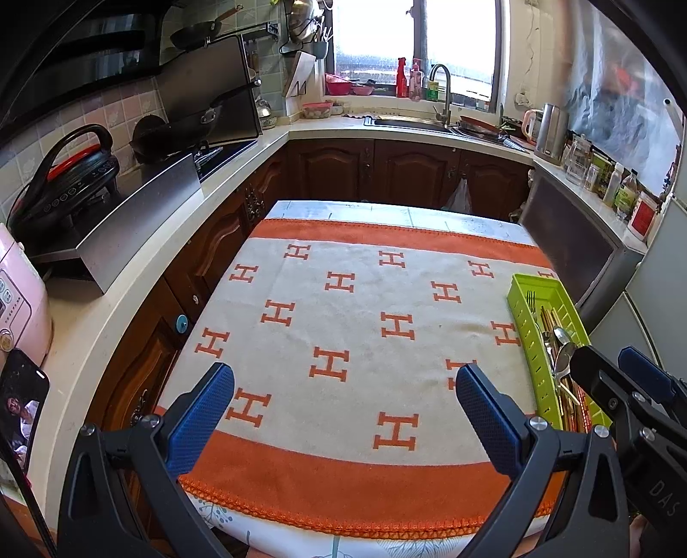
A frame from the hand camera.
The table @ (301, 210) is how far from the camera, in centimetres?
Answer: It's roughly 61.1 centimeters from the lens.
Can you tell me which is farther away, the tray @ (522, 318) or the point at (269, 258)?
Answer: Farther: the point at (269, 258)
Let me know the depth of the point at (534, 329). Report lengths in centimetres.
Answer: I'd say 29.8 centimeters.
